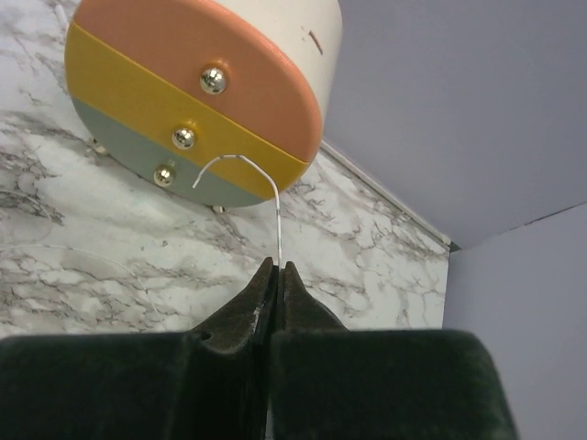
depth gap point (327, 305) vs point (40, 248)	16 cm
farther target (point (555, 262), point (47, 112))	Point (555, 262)
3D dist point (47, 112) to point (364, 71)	41 cm
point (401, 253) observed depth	63 cm
